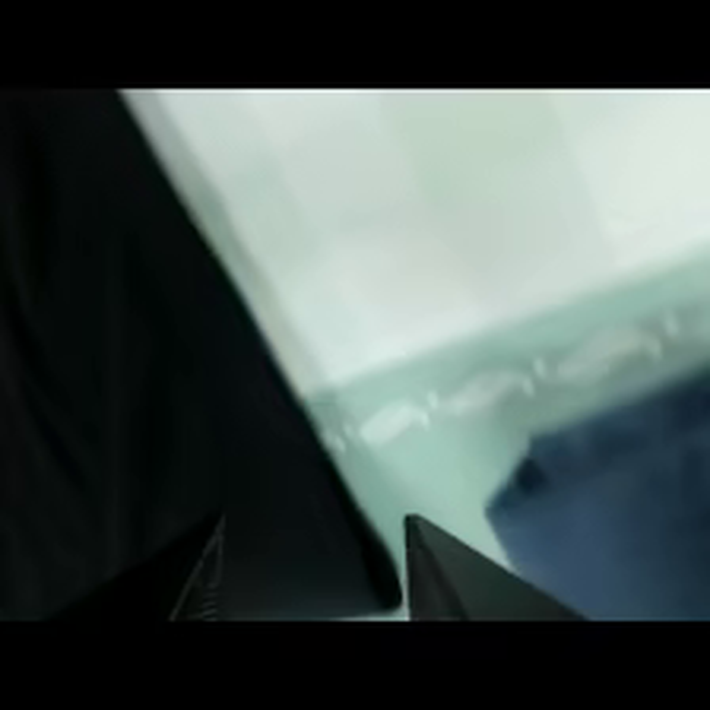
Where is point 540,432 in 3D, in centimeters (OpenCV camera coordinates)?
(7.2, 1.2, 22.7)

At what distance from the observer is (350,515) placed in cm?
27.9

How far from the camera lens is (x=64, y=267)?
0.31m

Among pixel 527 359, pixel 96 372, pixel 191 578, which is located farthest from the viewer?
pixel 96 372

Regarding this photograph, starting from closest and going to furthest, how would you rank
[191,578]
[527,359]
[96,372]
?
1. [191,578]
2. [527,359]
3. [96,372]

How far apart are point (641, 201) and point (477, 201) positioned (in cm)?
4.4

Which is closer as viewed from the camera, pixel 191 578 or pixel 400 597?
pixel 191 578

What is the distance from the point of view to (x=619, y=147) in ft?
0.61

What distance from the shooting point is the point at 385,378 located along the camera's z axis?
249 millimetres

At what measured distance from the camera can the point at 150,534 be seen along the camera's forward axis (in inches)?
13.78

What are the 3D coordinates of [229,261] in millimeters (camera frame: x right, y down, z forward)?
(-29, -49, 265)

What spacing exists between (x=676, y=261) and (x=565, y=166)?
38 mm

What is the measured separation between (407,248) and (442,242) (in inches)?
0.46

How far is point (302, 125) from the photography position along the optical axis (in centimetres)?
23.1

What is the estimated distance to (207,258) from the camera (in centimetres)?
26.9

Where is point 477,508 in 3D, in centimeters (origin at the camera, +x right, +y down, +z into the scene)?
(5.8, 3.9, 24.8)

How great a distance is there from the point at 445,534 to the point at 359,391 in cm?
8.7

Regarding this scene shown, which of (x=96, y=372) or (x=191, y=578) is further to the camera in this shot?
(x=96, y=372)

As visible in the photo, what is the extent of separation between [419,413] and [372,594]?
3.27 inches

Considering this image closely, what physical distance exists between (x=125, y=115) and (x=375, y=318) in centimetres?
12.0

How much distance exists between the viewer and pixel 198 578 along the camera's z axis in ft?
0.53

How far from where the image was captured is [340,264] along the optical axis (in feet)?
0.80
